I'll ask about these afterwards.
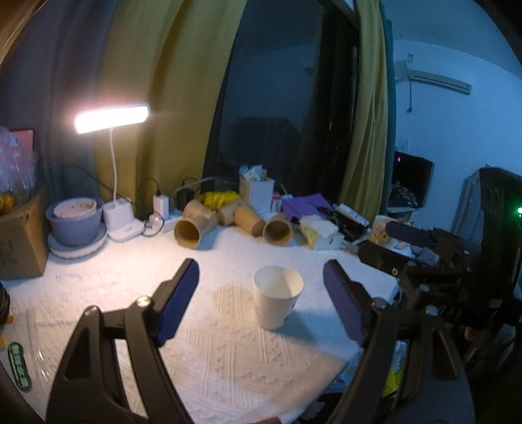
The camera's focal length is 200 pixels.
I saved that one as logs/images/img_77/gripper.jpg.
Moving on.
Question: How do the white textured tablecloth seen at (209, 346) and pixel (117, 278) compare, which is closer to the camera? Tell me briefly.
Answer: I'd say the white textured tablecloth seen at (209, 346).

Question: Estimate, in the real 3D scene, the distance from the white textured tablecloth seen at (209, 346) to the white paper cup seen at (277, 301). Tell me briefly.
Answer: Estimated: 0.116 m.

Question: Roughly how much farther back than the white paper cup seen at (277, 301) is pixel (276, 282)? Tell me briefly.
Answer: About 0.060 m.

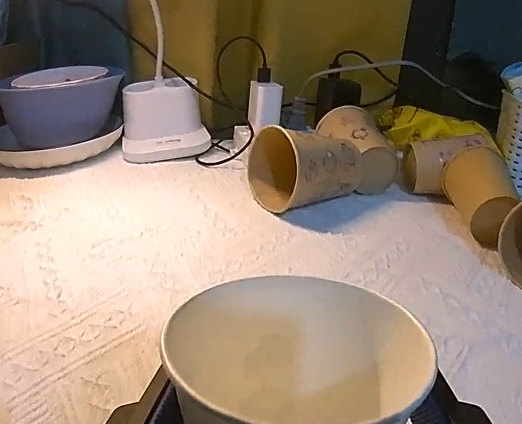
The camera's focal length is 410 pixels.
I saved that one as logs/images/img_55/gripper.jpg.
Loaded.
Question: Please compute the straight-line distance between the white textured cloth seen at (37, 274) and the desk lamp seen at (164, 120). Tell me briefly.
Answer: Just about 0.270 m.

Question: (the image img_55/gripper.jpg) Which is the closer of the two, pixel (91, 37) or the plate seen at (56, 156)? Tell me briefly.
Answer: The plate seen at (56, 156) is closer.

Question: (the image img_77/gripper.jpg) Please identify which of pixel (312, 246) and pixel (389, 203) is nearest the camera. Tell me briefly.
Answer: The nearer one is pixel (312, 246).

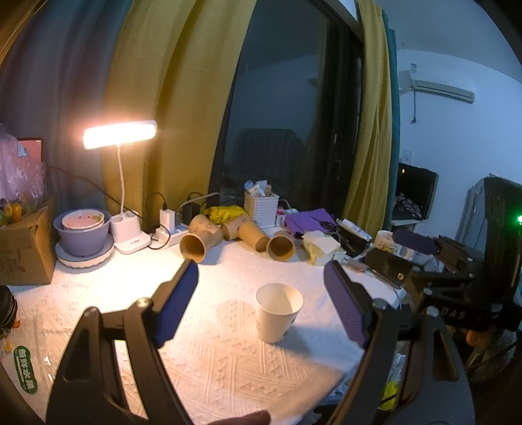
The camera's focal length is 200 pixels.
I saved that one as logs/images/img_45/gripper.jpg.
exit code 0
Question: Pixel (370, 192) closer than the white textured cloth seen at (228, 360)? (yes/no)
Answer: no

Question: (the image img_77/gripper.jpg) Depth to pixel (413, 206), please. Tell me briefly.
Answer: Depth: 1.317 m.

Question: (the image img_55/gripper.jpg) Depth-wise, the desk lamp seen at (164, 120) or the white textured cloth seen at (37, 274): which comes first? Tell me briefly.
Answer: The white textured cloth sits closer.

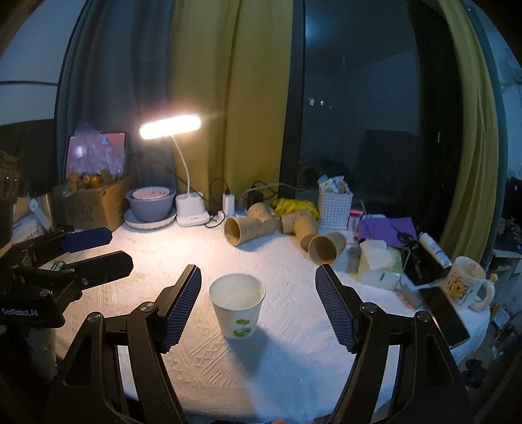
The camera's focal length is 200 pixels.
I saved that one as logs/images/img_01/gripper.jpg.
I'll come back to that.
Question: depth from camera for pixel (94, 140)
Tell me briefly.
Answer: It's roughly 0.460 m from the lens.

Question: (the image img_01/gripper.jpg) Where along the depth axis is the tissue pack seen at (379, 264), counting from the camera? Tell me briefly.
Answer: The tissue pack seen at (379, 264) sits about 0.333 m away.

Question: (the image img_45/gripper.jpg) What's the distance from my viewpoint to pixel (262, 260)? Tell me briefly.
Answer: Pixel (262, 260) sits about 0.517 m away.

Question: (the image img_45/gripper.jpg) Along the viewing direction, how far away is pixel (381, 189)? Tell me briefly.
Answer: About 1.117 m.

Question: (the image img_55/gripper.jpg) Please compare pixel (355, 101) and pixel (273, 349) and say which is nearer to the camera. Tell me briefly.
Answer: Closer: pixel (273, 349)

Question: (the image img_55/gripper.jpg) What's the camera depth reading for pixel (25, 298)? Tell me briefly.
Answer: That's 0.230 m.

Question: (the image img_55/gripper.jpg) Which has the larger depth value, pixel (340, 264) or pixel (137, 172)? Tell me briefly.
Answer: The farther one is pixel (137, 172).

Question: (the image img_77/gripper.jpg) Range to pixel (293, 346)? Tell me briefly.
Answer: 0.239 m, roughly.

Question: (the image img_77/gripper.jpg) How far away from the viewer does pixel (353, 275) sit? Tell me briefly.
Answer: Approximately 0.414 m.

